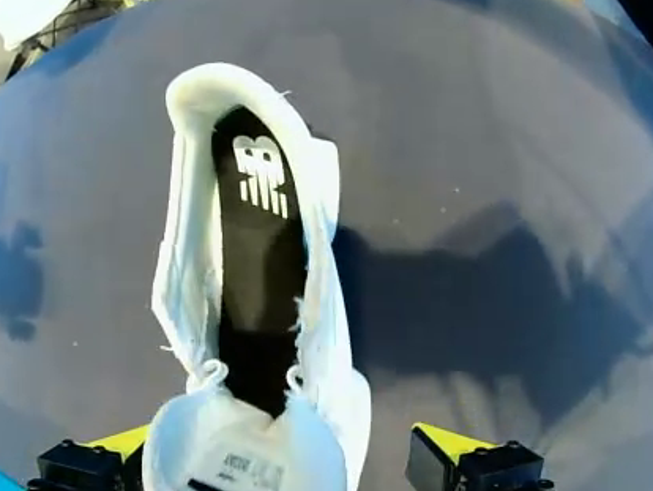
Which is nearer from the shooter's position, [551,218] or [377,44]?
[551,218]

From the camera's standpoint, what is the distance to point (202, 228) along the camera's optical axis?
0.605 feet

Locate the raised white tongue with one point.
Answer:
[246, 480]

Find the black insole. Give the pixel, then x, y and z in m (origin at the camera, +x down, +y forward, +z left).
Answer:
(257, 273), at (0.017, 0.198, 0.041)

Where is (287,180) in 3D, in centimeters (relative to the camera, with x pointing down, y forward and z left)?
(-3.9, 19.9, 2.3)

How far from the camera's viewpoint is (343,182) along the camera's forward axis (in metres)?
0.236

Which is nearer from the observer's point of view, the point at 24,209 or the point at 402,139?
the point at 402,139

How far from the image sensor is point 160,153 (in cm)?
25.2

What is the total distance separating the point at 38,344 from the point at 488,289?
16.92 inches

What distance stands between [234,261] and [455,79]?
226 mm

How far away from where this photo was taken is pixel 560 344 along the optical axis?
0.687ft

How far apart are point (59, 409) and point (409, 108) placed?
441 mm

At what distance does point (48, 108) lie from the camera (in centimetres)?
27.9

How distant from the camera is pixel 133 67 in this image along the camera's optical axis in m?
0.269

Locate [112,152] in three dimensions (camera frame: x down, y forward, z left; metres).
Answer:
(-0.096, 0.258, 0.194)

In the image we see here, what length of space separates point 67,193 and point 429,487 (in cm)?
36.9

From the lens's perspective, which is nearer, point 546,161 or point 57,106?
point 546,161

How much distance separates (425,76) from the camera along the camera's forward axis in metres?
0.241

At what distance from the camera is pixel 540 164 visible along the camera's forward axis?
227mm
